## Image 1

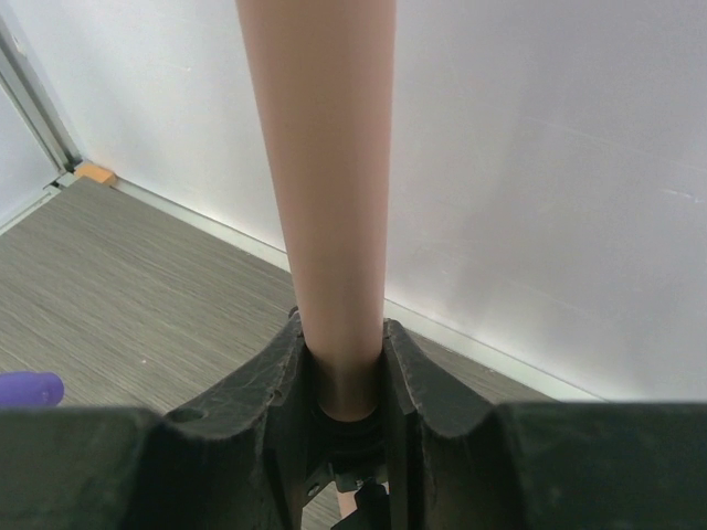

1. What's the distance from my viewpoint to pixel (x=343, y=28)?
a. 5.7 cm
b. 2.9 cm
a
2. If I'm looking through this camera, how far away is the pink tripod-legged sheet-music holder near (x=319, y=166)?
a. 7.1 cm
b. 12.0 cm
a
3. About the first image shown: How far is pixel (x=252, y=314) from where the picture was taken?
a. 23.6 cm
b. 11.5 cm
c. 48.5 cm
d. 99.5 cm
c
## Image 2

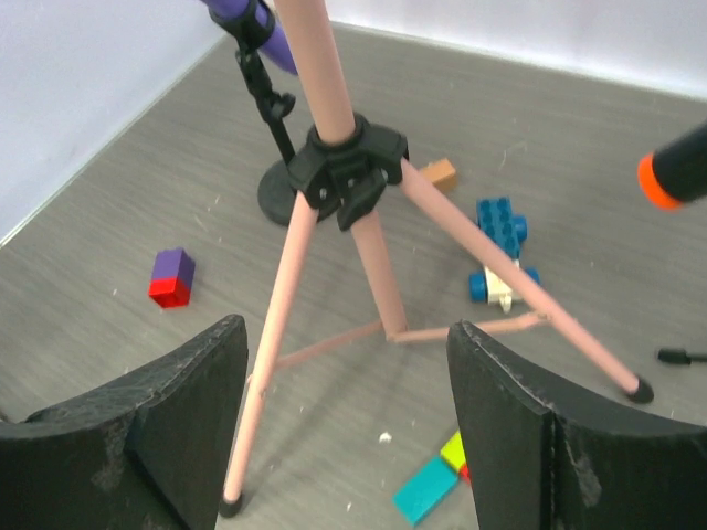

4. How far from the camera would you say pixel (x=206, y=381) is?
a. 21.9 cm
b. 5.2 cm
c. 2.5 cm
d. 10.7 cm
d
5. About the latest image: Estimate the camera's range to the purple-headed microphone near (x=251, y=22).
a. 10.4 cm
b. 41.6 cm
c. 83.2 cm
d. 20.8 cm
b
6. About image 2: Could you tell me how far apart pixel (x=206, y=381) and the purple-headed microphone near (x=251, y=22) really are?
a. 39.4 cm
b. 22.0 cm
a
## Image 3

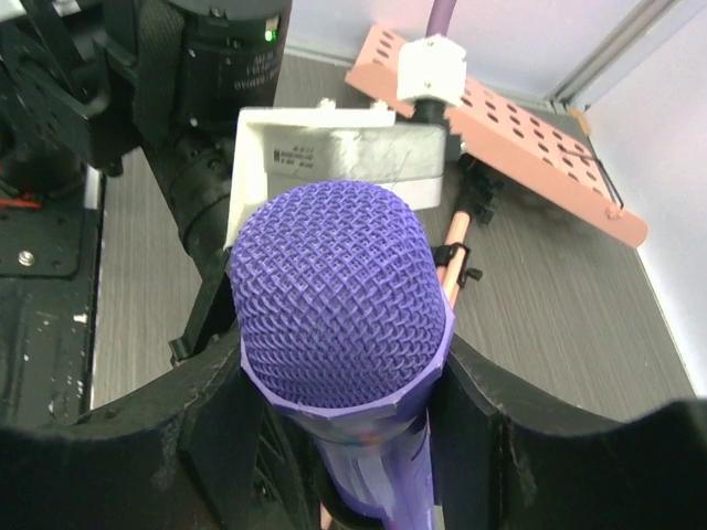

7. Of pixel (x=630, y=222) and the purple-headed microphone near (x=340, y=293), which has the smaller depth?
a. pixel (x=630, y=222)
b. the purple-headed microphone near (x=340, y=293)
b
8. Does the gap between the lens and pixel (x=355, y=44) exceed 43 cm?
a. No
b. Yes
b
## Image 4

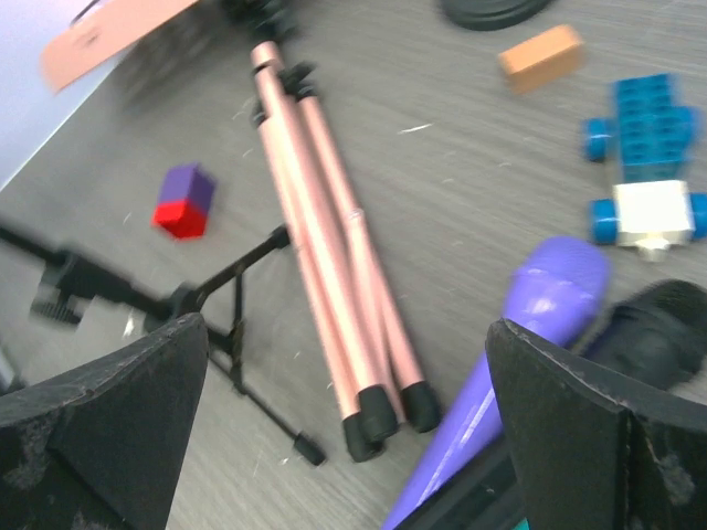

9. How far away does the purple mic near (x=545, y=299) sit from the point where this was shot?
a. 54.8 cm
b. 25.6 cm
b
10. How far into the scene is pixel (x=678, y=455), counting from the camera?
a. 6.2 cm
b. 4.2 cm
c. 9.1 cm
a
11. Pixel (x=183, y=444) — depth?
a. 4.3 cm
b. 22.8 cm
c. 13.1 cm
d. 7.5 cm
c
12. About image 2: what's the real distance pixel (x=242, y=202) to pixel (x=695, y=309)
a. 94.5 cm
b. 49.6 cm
b
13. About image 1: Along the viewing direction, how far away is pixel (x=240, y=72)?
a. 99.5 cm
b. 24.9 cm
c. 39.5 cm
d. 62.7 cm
c
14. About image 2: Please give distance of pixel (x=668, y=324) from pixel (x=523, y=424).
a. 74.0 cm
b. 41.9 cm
b
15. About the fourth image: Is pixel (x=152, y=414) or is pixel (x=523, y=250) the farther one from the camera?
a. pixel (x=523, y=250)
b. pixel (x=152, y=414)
a
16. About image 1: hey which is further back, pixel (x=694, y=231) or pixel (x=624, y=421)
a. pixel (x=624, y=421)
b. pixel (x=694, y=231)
b
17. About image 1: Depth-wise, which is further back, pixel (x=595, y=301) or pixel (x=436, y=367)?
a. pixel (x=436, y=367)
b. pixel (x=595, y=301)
b
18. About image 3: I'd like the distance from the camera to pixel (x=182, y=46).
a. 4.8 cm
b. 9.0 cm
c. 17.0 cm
c
